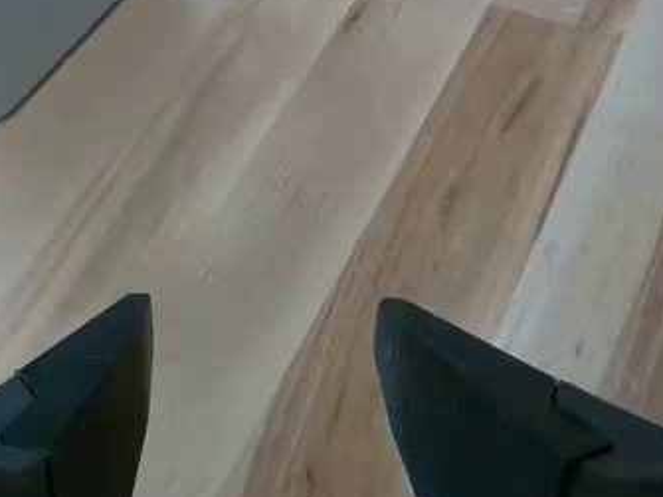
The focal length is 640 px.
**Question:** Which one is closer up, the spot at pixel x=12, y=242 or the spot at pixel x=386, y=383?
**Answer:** The spot at pixel x=386, y=383

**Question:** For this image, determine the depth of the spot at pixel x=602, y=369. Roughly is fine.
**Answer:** Approx. 7 in

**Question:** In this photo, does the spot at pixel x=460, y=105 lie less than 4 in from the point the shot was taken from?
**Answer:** Nope

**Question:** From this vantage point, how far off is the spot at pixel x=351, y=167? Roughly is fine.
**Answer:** Approx. 8 in

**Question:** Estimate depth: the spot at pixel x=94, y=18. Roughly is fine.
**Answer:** Approx. 9 in

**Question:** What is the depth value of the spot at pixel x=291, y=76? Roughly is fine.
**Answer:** Approx. 9 in

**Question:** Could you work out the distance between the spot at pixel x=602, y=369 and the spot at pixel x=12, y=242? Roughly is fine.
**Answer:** Approx. 7 in

